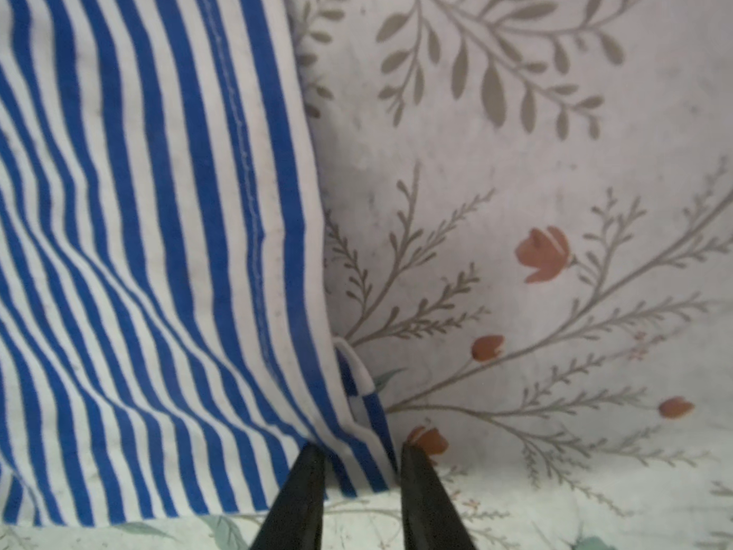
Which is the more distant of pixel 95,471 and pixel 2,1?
Pixel 95,471
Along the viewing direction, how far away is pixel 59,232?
88 mm
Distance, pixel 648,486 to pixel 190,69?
149 mm
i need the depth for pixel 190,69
76 mm
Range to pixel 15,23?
74 mm
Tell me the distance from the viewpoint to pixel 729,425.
88 mm
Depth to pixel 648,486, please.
96 mm
